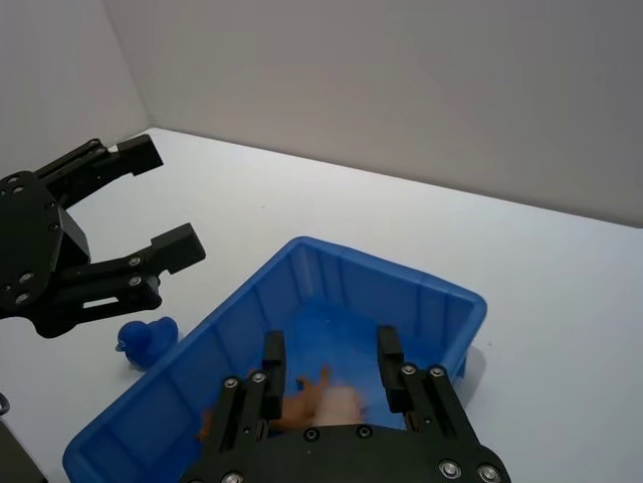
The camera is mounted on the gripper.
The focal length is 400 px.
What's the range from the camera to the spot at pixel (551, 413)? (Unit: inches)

11.1 in.

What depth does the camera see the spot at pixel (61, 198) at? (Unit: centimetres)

20.7 cm.

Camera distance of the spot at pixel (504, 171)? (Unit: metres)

0.462 m.

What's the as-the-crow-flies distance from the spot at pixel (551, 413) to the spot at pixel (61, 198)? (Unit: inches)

13.5 in.

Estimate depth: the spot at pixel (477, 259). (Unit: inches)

16.1 in.

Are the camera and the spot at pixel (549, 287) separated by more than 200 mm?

Yep.

